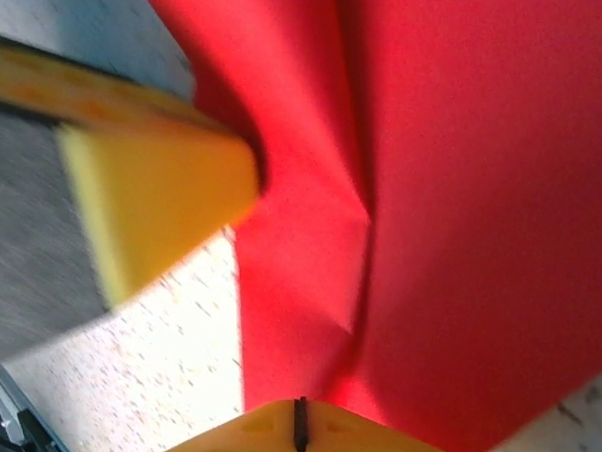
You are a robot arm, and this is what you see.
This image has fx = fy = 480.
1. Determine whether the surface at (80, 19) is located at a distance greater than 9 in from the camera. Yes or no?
no
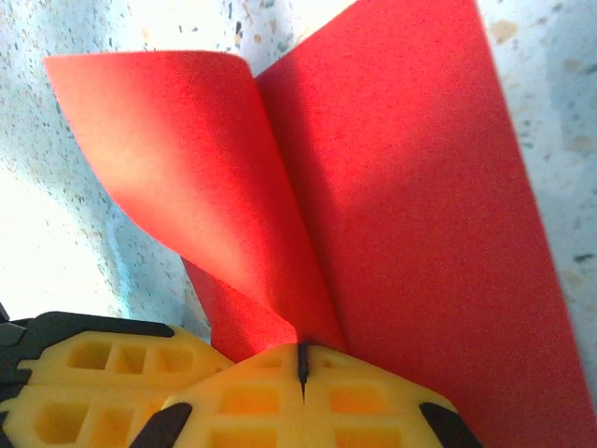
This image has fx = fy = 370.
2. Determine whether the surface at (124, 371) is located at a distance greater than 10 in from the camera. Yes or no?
no
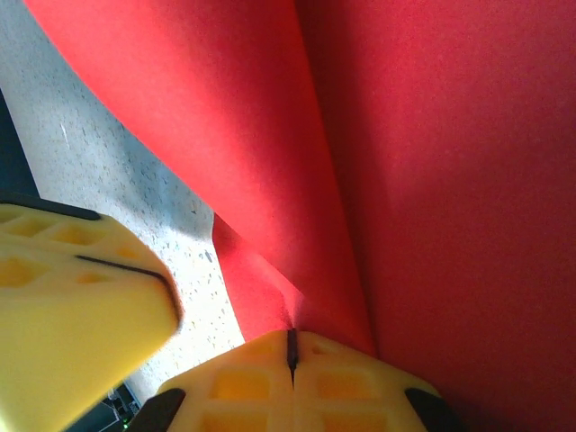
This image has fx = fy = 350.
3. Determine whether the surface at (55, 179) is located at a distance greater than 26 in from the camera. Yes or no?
no
